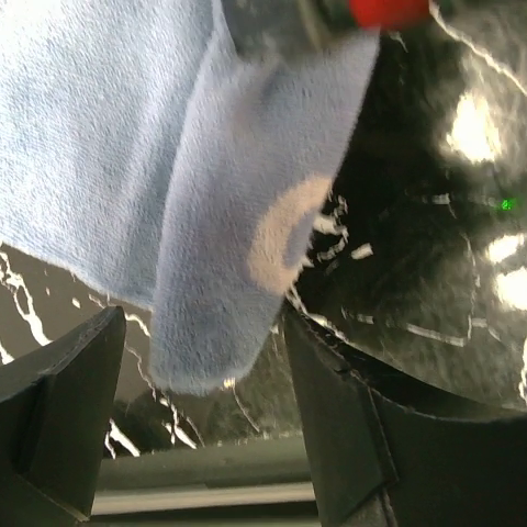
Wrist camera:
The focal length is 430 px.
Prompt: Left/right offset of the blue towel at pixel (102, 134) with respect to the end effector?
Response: Something like 3.2 centimetres to the left.

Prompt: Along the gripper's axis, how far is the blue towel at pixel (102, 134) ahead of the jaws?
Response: Around 3.5 centimetres to go.

